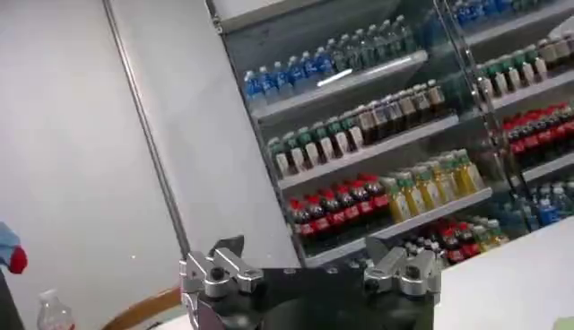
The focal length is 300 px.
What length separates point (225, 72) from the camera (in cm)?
189.8

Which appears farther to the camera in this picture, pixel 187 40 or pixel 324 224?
pixel 187 40

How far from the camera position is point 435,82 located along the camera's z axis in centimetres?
139.4

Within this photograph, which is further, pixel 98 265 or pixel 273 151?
pixel 98 265

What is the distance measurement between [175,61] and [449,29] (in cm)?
155.1

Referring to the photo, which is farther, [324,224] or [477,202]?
[477,202]

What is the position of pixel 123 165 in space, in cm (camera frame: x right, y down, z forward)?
(-101.8, -2.1, 182.1)

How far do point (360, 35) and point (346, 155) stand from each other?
591 millimetres

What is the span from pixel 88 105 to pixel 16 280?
1.112 meters

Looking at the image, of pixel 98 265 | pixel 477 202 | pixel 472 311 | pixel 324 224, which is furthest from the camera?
pixel 98 265

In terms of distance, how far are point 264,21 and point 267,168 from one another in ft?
2.255

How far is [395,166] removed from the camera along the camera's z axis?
1.681 meters

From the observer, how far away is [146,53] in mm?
1883

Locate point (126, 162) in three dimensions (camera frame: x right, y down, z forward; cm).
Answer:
(-100.2, -3.7, 182.3)

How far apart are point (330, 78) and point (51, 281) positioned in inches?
77.97

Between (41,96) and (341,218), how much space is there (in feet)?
6.404

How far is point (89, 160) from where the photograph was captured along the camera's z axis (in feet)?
5.937

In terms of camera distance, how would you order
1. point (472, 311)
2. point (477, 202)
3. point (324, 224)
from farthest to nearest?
point (477, 202) → point (324, 224) → point (472, 311)

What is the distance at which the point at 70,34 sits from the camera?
6.123 ft

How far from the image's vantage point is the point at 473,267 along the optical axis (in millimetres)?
533

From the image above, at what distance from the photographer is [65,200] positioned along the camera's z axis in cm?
178.6

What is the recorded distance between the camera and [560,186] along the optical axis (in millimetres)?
1392

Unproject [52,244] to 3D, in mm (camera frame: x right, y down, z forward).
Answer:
(-1416, 454, 1765)
